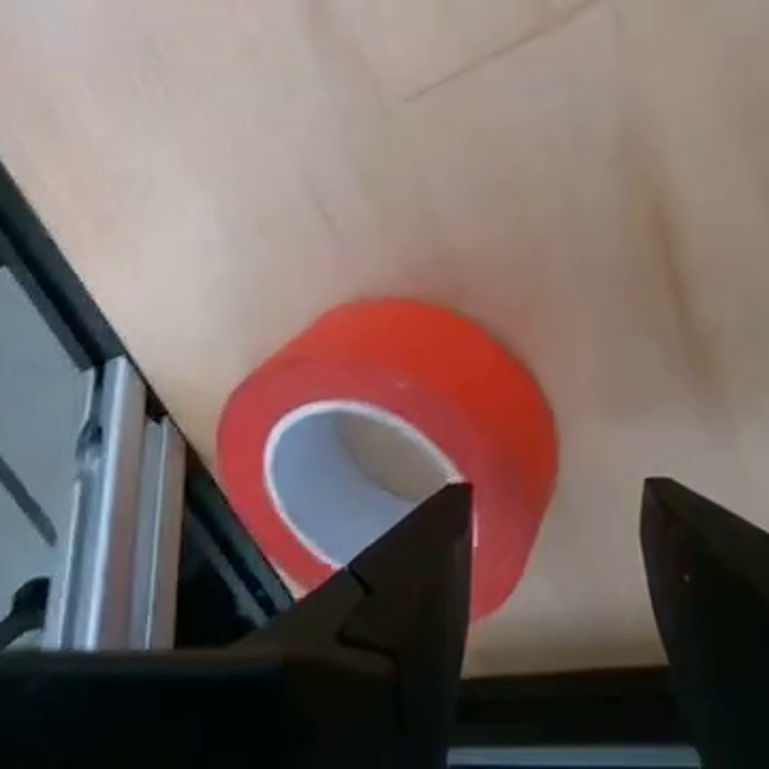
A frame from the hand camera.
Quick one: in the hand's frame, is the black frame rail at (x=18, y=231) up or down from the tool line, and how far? 3.5 centimetres up
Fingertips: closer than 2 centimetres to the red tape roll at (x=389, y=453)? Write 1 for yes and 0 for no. 0
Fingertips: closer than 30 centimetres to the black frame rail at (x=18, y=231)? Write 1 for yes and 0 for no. 1
